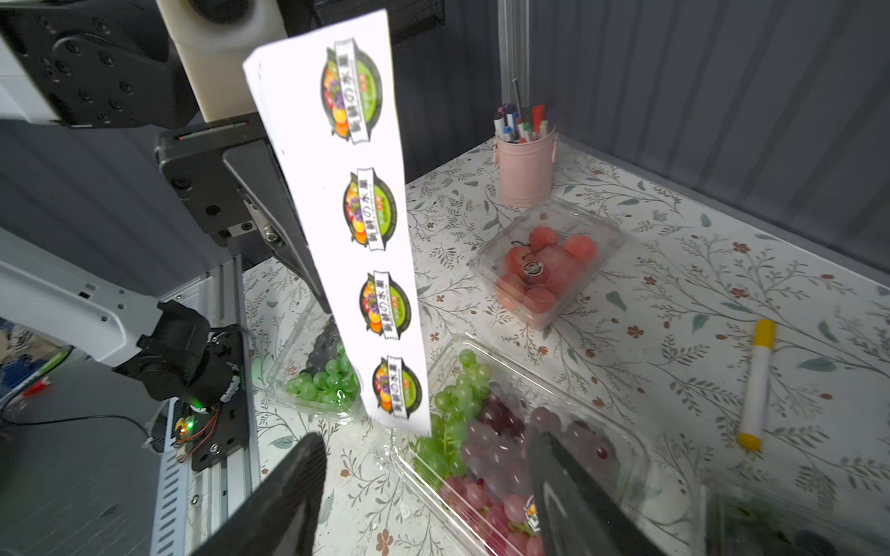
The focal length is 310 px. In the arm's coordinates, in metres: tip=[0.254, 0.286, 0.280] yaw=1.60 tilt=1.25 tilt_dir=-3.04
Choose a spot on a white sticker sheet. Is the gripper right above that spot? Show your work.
White sticker sheet: pixel (355, 217)
Spot straight below the gripper: (493, 553)
Gap right in the image ≈ -0.012 m
Gap up in the image ≈ 0.042 m
Image right, in the arm's axes = (cos(yaw), sin(yaw)) = (cos(1.60), sin(1.60)) = (-0.029, 1.000)
Image up, in the arm's axes = (-sin(yaw), cos(yaw)) = (-1.000, -0.029)
Move = gap right * image right + gap up * image up = -0.012 * (-0.029, 1.000) + 0.042 * (-1.000, -0.029) = (-0.042, -0.013) m
New position = tip + move = (0.254, 0.286) + (-0.042, -0.013) = (0.212, 0.273) m
Length of the move = sqrt((-0.042)^2 + (-0.013)^2) = 0.044 m
Lined up (within 0.02 m)? 0.044 >= 0.02, so no
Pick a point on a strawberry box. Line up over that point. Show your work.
Strawberry box: pixel (543, 270)
Spot straight below the gripper: (493, 553)
Gap right in the image ≈ 0.100 m
Gap up in the image ≈ 0.251 m
Image right, in the arm's axes = (cos(yaw), sin(yaw)) = (cos(1.60), sin(1.60)) = (-0.029, 1.000)
Image up, in the arm's axes = (-sin(yaw), cos(yaw)) = (-1.000, -0.029)
Move = gap right * image right + gap up * image up = 0.100 * (-0.029, 1.000) + 0.251 * (-1.000, -0.029) = (-0.254, 0.093) m
New position = tip + move = (0.254, 0.286) + (-0.254, 0.093) = (0.000, 0.379) m
Length of the move = sqrt((-0.254)^2 + 0.093^2) = 0.270 m
Lined up before moving (within 0.02 m)? 0.270 >= 0.02, so no
